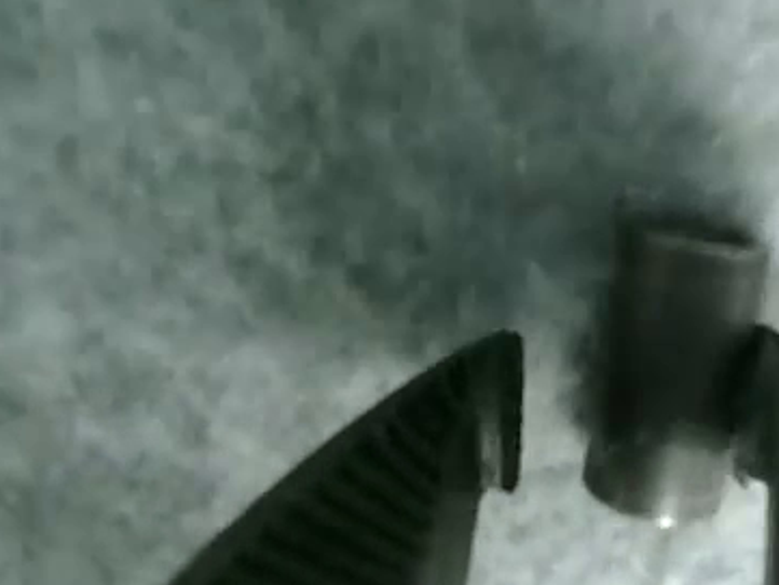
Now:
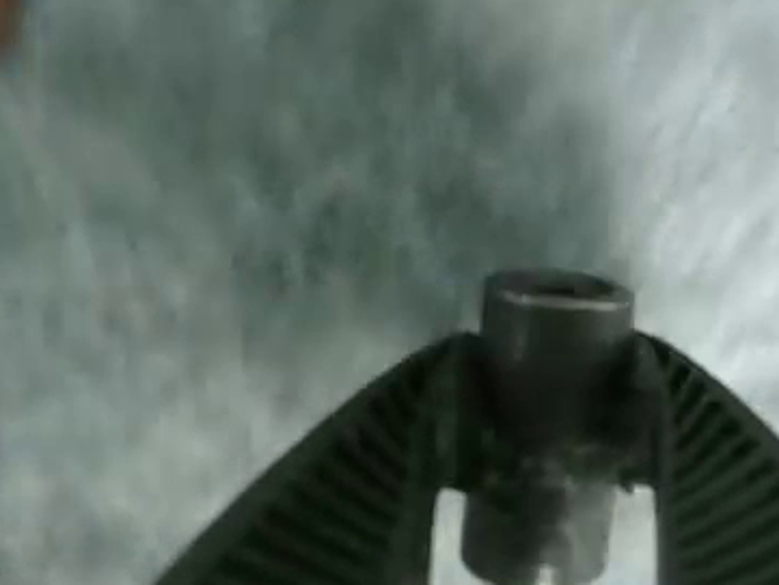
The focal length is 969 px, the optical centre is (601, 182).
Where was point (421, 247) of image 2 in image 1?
[468, 92]
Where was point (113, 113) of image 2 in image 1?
out of view
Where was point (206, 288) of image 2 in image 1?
[233, 133]
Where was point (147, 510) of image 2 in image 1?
[180, 369]
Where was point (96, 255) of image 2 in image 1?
[112, 95]
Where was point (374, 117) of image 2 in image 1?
out of view
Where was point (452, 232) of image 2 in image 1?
[502, 75]
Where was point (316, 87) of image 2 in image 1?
out of view
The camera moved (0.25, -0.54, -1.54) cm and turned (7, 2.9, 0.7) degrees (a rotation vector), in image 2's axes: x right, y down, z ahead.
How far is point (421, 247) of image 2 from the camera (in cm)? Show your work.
Same point in image 1: (468, 92)
Lens distortion: small
Without the rotation = (468, 92) rotated by (-7, -2.9, -0.7) degrees = (418, 212)
Disparity in y = 212 − 247 = -35 px
Pixels from centre = 212 − 182 = 30 px
Depth = (focal length × move down − pixels from centre × move ahead) ÷ disparity = (969 × (-0.54) − 30 × (-1.54)) ÷ (-35) = (-523.26 − (-46.2)) ÷ (-35) = -477.06 ÷ (-35) = 13.6 cm
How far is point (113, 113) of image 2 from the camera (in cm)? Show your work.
Same point in image 1: out of view, so can't triangulate
Depth by eye ≈ 13.5 cm
